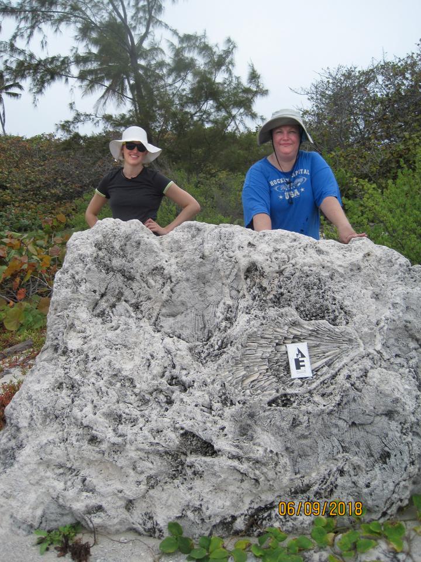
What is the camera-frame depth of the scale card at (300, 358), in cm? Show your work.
Edge pixels: (296, 342), (302, 378)
True size across the line of sight ~ 18.3 cm
Apparent size = sqrt((302 - 296)**2 + (378 - 342)**2) = 36 px
Focal length ~ 480 px
Depth = focal length * true size / apparent size = 480 * 18.3 / 36 = 244.0 cm
